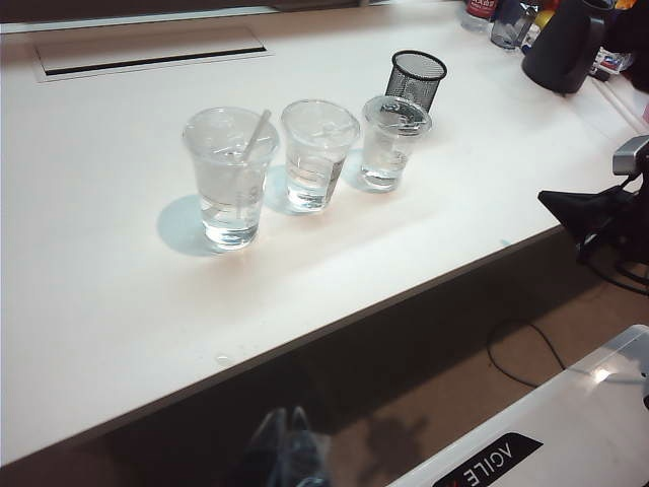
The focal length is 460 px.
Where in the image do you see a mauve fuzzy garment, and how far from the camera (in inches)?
I don't see a mauve fuzzy garment.
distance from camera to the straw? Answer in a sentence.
Its depth is about 19.1 in.
